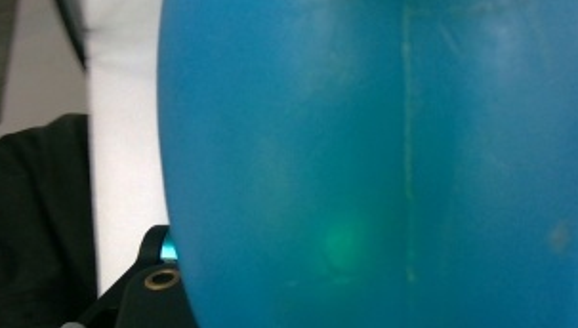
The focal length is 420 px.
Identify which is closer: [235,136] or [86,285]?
[235,136]

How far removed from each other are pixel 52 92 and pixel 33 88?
0.244ft

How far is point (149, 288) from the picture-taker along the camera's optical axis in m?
0.07

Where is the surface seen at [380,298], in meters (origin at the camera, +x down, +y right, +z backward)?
(0.017, 0.011, -0.050)

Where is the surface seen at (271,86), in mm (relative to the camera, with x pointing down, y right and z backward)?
(-9, -2, -48)

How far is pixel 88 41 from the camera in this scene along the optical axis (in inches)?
15.83

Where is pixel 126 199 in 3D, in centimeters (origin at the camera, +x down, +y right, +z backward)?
(2.6, -11.7, -31.1)

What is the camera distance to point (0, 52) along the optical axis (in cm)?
145.2

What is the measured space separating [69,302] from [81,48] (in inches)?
8.95

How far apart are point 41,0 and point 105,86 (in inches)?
58.08

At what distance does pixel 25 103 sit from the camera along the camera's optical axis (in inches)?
51.97

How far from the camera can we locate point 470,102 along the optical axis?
46 millimetres

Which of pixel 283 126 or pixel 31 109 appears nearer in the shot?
pixel 283 126

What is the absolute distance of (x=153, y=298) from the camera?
71 millimetres

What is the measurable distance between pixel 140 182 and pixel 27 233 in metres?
0.10

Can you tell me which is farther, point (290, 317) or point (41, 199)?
point (41, 199)

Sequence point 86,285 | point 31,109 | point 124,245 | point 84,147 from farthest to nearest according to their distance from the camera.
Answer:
point 31,109 > point 84,147 > point 86,285 > point 124,245

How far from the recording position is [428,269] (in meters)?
0.05

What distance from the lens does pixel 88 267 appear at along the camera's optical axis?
0.32 meters

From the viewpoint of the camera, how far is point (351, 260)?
4.9 cm

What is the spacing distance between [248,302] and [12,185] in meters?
0.38

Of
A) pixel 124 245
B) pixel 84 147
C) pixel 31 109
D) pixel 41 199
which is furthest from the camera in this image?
pixel 31 109
